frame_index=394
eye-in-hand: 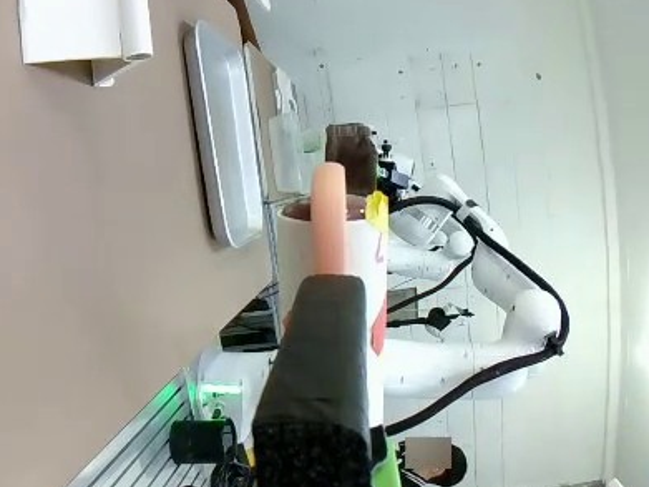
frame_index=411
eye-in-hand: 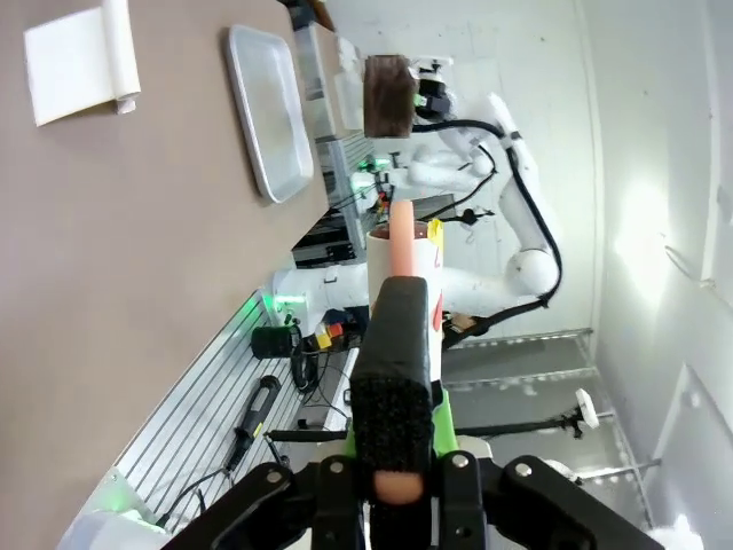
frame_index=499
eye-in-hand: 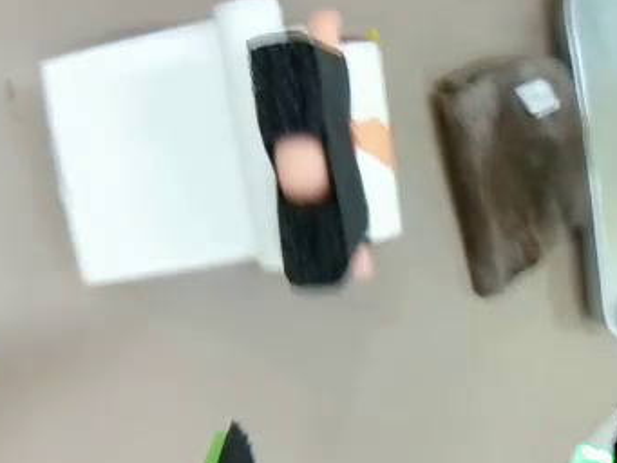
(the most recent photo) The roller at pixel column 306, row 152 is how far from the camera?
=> 189 mm, roughly.
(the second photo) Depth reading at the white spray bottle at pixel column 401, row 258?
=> Around 179 mm.
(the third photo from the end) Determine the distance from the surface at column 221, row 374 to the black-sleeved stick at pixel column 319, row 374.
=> I get 1071 mm.
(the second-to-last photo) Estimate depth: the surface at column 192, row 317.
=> The camera is 530 mm from the surface at column 192, row 317.
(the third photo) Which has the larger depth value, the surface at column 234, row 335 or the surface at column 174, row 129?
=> It's the surface at column 234, row 335.
